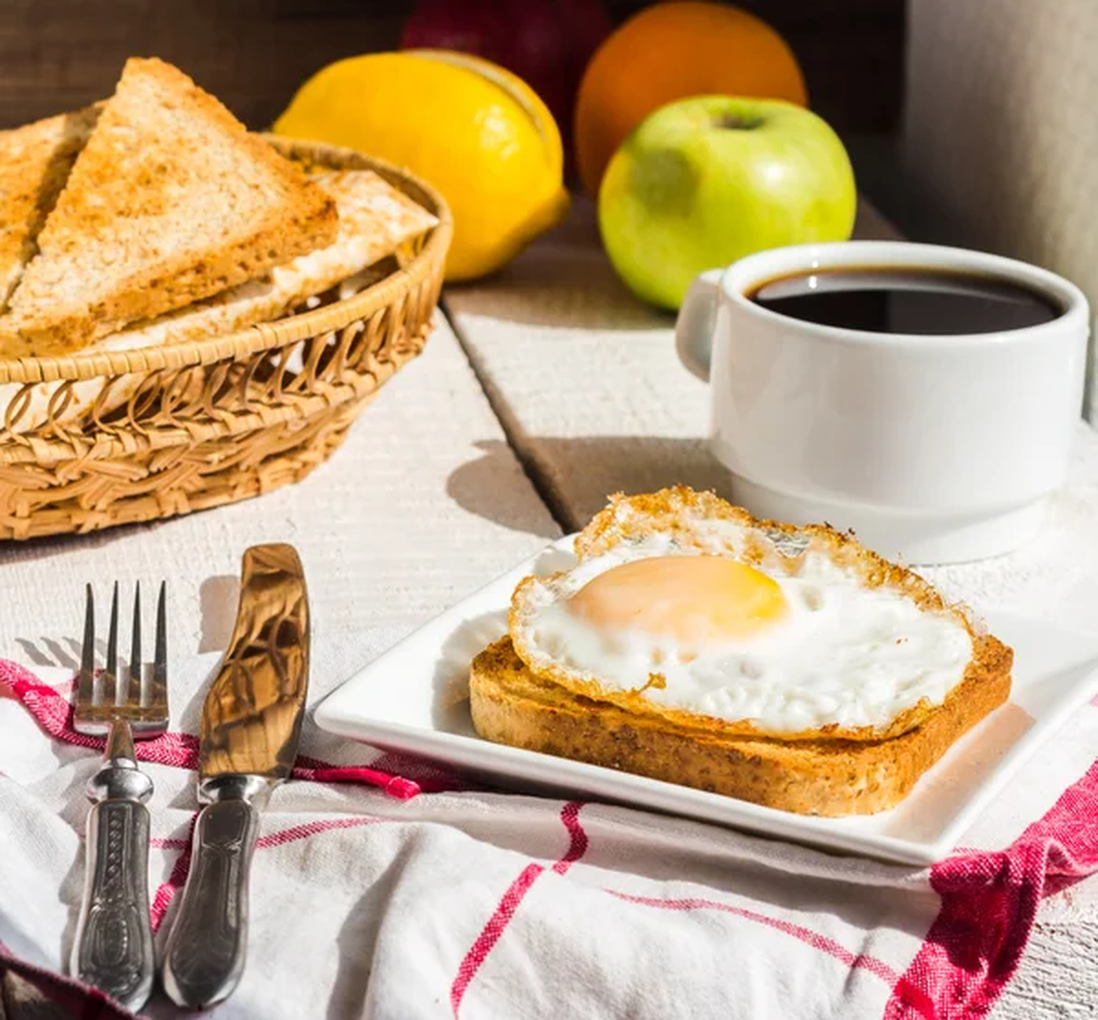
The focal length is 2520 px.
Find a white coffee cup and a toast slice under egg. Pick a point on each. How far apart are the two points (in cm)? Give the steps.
White coffee cup: pixel (888, 407), depth ~ 67.8 cm
Toast slice under egg: pixel (731, 740), depth ~ 54.4 cm
Offset across the image ~ 9.3 cm
Depth offset = 67.8 - 54.4 = 13.4 cm
Straight-line distance = sqrt(offset across the image**2 + depth offset**2) = sqrt(9.3**2 + 13.4**2) = 16.3 cm
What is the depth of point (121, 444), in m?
0.675
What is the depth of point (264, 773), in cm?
57.3
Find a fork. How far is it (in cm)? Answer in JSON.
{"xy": [118, 806], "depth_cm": 54.7}
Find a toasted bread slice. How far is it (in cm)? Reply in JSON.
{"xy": [720, 751], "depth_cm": 54.1}
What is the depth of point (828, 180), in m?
0.904
